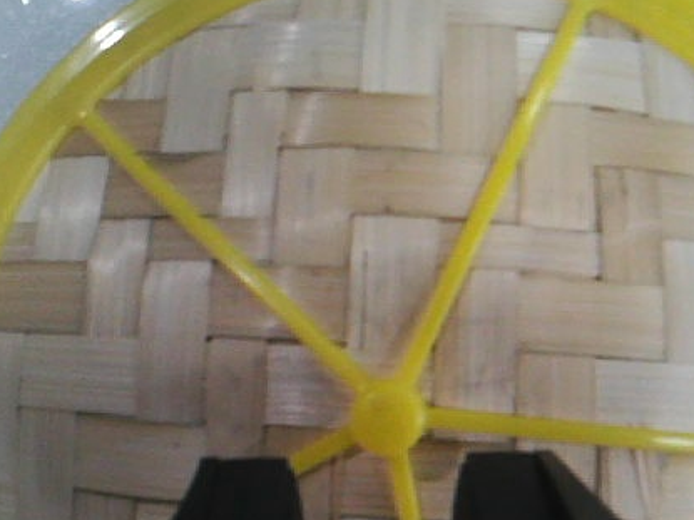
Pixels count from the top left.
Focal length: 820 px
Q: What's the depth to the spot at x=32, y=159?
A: Depth: 18.9 centimeters.
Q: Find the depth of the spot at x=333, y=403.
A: 16.0 centimeters or so.
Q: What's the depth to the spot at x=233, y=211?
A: 17.3 centimeters, roughly.
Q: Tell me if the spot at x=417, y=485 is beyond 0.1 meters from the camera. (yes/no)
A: Yes
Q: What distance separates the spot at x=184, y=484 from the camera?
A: 16.7 centimeters from the camera.
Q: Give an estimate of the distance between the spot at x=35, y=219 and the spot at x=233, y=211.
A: About 4.7 centimeters.
